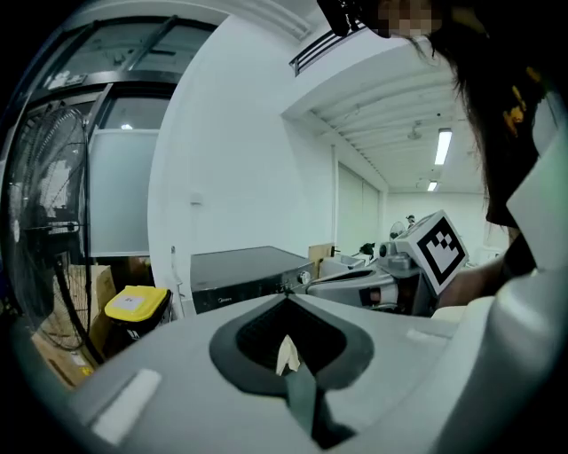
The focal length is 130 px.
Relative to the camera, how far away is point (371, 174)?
3.00m

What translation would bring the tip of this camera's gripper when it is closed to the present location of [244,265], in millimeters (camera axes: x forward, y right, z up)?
(517, -207, -124)

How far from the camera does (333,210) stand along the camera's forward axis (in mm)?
2108

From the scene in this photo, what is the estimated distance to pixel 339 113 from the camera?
144.3cm

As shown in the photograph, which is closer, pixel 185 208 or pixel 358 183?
pixel 185 208

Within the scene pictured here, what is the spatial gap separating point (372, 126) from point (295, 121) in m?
1.22

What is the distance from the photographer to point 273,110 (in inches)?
49.54

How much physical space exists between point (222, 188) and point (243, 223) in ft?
1.19

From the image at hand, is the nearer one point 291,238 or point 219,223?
point 219,223

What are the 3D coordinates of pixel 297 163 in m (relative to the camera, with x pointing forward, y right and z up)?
(1.552, 0.155, 0.815)

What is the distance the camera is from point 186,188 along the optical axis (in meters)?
0.88

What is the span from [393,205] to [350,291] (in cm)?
578.8

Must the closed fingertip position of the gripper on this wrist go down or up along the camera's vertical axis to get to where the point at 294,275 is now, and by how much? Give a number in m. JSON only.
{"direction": "down", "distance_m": 0.161}

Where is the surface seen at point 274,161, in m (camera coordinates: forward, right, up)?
(1.348, -0.113, 0.729)

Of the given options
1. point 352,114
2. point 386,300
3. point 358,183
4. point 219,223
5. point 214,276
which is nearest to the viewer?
point 386,300

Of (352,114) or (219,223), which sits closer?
(219,223)

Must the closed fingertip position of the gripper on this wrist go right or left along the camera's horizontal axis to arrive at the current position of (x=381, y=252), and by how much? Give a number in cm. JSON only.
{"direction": "right", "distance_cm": 12.6}

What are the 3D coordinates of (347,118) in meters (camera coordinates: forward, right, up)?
(1.518, 0.907, 1.625)

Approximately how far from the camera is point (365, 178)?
128.69 inches

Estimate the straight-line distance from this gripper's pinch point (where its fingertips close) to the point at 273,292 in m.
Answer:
0.47

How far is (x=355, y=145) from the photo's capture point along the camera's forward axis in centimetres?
222.6

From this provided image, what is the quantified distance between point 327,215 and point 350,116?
1.52 m

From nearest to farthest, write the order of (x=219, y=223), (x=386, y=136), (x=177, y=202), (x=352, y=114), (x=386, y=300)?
(x=386, y=300) → (x=177, y=202) → (x=219, y=223) → (x=352, y=114) → (x=386, y=136)

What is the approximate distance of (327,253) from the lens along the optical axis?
196.1 cm

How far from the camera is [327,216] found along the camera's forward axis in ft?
6.67

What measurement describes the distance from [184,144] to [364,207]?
3.90 metres

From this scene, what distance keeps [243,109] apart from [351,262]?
2.31m
